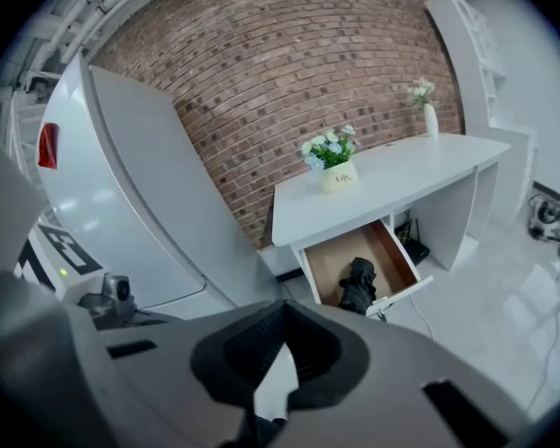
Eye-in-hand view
Quick one: depth of point 236,304? Round it.
=> 54cm
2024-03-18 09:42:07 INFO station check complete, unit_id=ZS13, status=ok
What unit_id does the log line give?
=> The unit_id is ZS13.
How far into the scene is the umbrella seen at 360,283, counting from the camera? Round it.
=> 29cm
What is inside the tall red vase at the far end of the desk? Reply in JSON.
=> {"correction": "the tall vase is white, not red", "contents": "pale flowers with greenery"}
Along the camera's viewing axis, how much farther is point 261,125 than the point seen at 336,256? Round it.
=> 20cm
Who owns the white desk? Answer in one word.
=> Unknown
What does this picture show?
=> A fisheye view of a room with a brick-patterned wall, where a white desk with flowers on top has a drawer pulled open with a black object in it.
